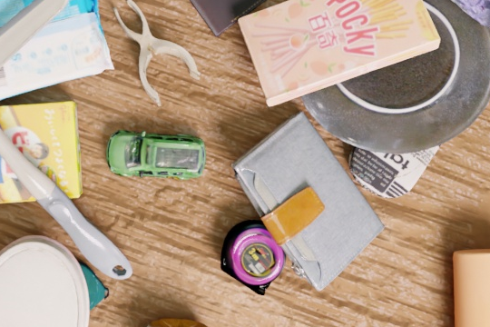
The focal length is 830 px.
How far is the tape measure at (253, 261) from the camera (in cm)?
74.5
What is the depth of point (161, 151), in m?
0.736
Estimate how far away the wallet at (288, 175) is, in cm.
73.3
